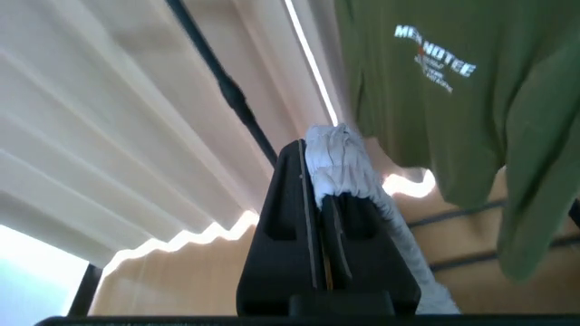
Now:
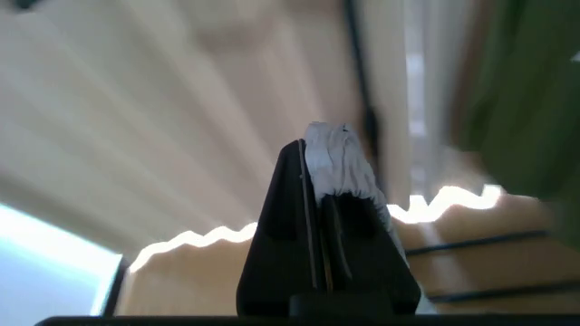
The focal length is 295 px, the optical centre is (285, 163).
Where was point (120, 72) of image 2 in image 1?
[61, 76]
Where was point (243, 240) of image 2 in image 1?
[208, 241]
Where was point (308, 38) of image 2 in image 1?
[214, 39]
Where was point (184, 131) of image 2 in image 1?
[127, 129]
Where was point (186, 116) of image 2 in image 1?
[126, 114]
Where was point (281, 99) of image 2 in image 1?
[207, 95]
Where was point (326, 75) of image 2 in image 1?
[239, 72]
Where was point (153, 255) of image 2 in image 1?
[124, 261]
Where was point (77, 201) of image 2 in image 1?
[41, 203]
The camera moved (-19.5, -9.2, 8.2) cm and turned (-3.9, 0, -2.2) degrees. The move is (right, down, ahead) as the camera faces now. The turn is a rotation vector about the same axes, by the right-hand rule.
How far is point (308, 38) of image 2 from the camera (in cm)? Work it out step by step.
Match in image 1: (214, 39)
Lens distortion: small
Corrected for the turn = (214, 39) rotated by (3.9, 0, 2.2) degrees = (217, 12)
Shift in x = 217 - 308 = -91 px
Pixels from centre = 217 - 285 = -68 px
Depth = (focal length * move right - pixels from centre * move ahead) / shift = (295 * (-19.5) - (-68) * 8.2) / (-91) = (-5752.5 - (-557.6)) / (-91) = -5194.9 / (-91) = 57.1 cm
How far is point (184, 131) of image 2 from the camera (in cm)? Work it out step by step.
Match in image 1: (127, 129)
Lens distortion: small
Corrected for the turn = (127, 129) rotated by (3.9, 0, 2.2) degrees = (127, 102)
Shift in x = 127 - 184 = -57 px
Pixels from centre = 127 - 285 = -158 px
Depth = (focal length * move right - pixels from centre * move ahead) / shift = (295 * (-19.5) - (-158) * 8.2) / (-57) = (-5752.5 - (-1295.6)) / (-57) = -4456.9 / (-57) = 78.2 cm
